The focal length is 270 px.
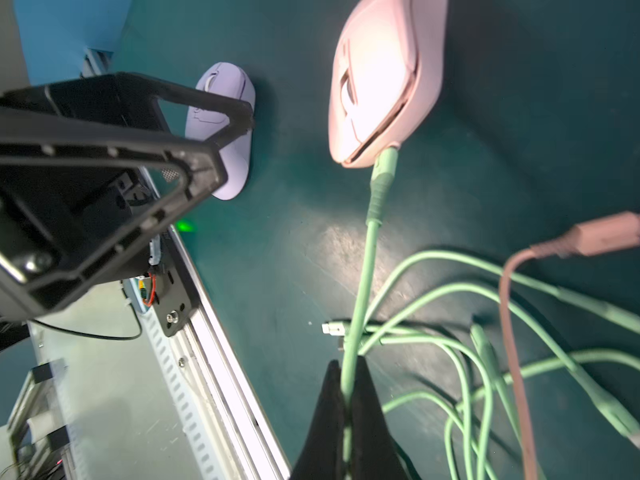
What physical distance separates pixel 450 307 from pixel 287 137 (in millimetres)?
174

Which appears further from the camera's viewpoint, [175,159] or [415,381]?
[415,381]

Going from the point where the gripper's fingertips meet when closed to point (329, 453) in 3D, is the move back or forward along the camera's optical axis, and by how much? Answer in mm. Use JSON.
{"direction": "back", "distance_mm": 36}

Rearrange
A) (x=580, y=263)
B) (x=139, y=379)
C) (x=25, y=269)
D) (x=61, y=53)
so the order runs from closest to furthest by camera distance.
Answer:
(x=25, y=269) → (x=580, y=263) → (x=139, y=379) → (x=61, y=53)

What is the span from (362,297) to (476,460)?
0.475ft

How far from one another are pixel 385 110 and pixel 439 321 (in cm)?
12.6

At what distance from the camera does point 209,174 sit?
0.101 m

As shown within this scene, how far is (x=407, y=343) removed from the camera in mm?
180

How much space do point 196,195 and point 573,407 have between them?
0.203m

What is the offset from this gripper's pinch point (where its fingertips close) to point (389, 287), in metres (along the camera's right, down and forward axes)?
(0.041, -0.016, 0.087)

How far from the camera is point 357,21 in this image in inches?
4.28

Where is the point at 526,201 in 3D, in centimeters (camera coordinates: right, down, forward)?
(11.3, -1.9, 13.7)

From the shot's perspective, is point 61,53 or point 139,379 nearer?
point 139,379

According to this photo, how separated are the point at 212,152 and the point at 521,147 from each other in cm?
15.4

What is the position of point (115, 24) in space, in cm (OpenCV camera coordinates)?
(-31.2, -30.8, 42.0)

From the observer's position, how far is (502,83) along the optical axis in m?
0.139

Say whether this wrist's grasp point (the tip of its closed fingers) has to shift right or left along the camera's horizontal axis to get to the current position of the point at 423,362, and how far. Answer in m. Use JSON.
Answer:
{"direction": "right", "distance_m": 0.060}

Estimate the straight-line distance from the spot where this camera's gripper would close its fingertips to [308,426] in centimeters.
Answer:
16.9

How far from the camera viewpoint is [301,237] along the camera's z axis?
22.5cm

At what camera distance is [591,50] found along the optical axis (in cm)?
11.8

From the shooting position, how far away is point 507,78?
0.138 metres

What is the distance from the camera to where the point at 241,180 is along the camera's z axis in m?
0.248

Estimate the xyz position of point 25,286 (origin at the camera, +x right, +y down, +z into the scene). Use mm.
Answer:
(-99, 14, 99)

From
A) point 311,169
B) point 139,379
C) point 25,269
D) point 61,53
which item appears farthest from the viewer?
point 61,53

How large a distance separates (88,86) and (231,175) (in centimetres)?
11.7

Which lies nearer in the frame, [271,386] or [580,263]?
[580,263]

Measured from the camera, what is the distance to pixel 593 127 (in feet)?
0.393
